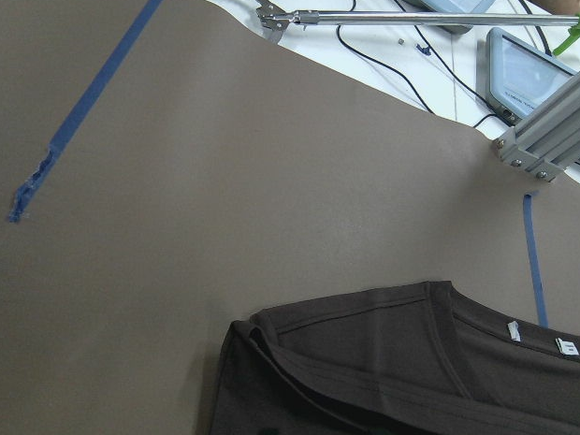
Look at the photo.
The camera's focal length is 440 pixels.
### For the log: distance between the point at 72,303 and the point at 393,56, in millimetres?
596

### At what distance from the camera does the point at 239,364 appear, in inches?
10

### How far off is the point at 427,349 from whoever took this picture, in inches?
12

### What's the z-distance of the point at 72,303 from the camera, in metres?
0.25

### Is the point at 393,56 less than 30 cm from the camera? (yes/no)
no

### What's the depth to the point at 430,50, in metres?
0.72

